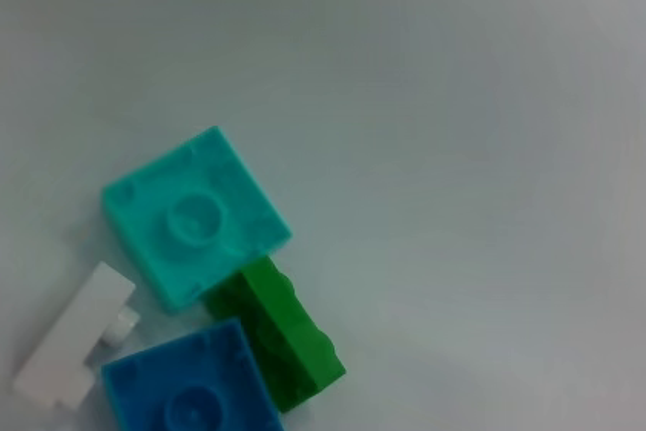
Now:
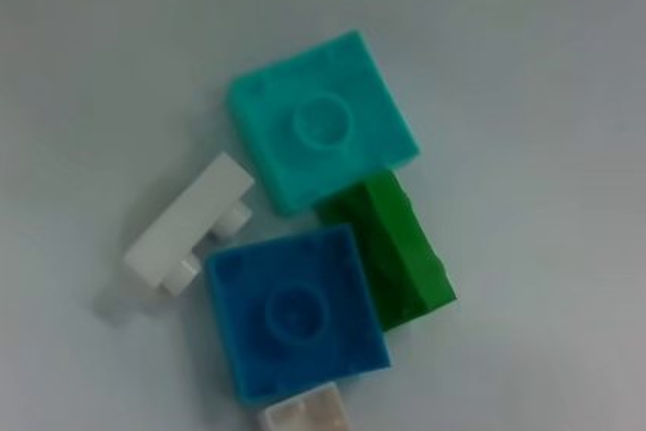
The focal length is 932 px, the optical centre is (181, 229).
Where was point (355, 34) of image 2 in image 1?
[214, 130]
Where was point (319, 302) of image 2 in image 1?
[217, 397]
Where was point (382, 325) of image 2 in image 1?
[280, 410]
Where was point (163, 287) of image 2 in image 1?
[59, 403]
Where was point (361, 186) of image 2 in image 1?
[240, 275]
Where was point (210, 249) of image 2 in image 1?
[103, 358]
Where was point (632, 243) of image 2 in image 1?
[505, 292]
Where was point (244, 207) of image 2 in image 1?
[131, 312]
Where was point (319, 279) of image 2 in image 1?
[214, 374]
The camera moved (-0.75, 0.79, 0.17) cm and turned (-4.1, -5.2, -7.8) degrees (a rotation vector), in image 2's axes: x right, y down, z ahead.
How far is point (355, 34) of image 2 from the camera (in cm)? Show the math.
In image 1: (214, 130)
Lens distortion: small
Without the rotation = (214, 130) rotated by (4.1, 5.2, 7.8) degrees = (318, 72)
Disparity in y = 72 - 34 = 38 px
Pixels from centre = 72 - 229 = -157 px
Depth = (focal length * move down - pixels from centre * move ahead) / disparity = (932 * 0.79 - (-157) * 0.17) / 38 = (736.28 - (-26.69)) / 38 = 762.97 / 38 = 20.1 cm
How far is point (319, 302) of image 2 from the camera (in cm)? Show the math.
In image 1: (217, 397)
Lens distortion: small
Without the rotation = (217, 397) rotated by (4.1, 5.2, 7.8) degrees = (283, 339)
Disparity in y = 339 - 302 = 37 px
Pixels from centre = 339 - 229 = 110 px
Depth = (focal length * move down - pixels from centre * move ahead) / disparity = (932 * 0.79 - 110 * 0.17) / 37 = (736.28 - 18.7) / 37 = 717.58 / 37 = 19.4 cm
